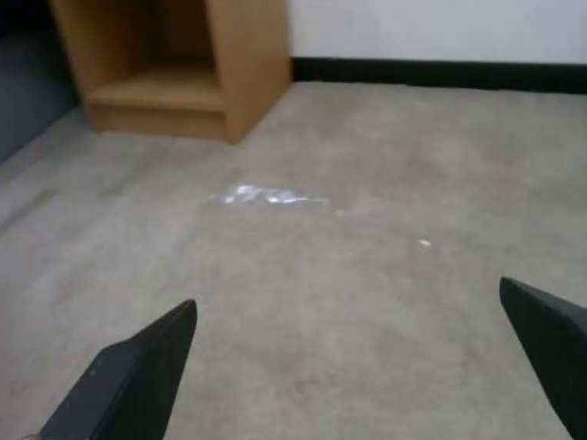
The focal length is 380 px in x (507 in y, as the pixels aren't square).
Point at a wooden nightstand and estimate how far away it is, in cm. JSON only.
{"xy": [180, 60], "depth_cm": 101.2}
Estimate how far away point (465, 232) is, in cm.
54.0
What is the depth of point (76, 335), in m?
0.464
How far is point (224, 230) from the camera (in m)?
0.589
